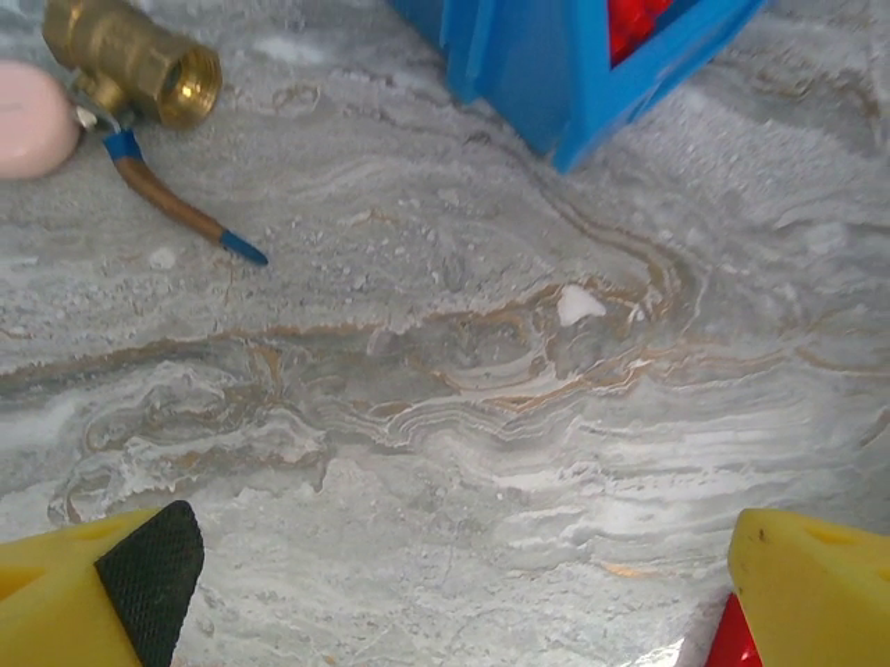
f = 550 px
**Question:** which way would the pink disc have to go, left or right, to be in the middle of the frame horizontally?
**Answer:** right

**Question:** Horizontally in the image, which side of the brass fitting is the gripper on?
**Answer:** right

